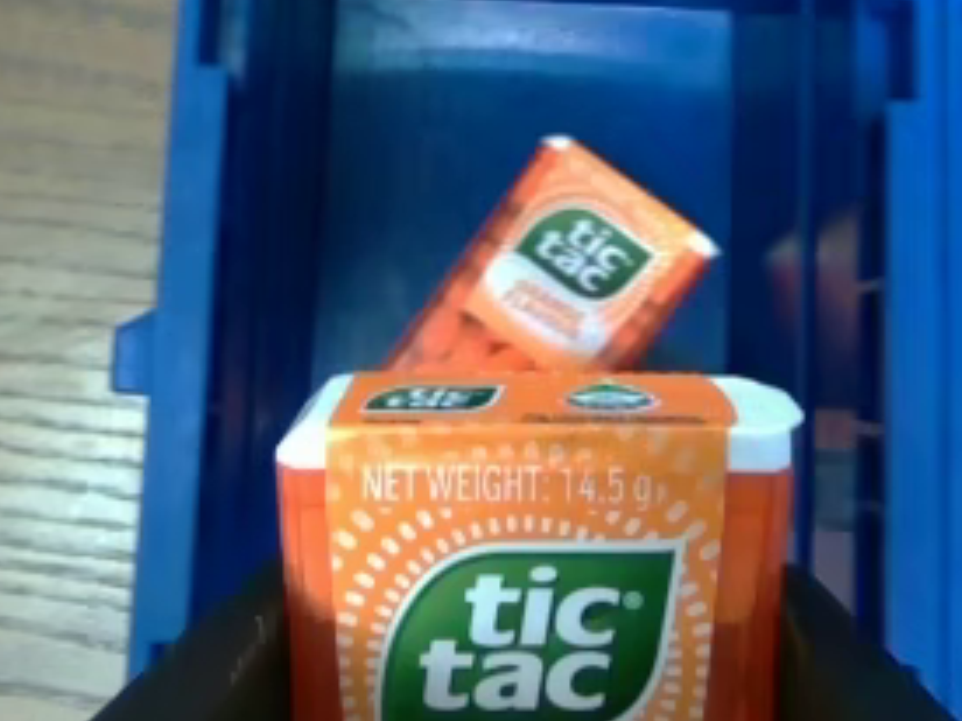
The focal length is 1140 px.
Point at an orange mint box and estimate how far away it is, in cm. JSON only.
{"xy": [540, 512], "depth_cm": 7.4}
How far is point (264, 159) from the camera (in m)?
0.169
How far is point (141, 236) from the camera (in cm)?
21.9
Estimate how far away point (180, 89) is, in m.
0.143
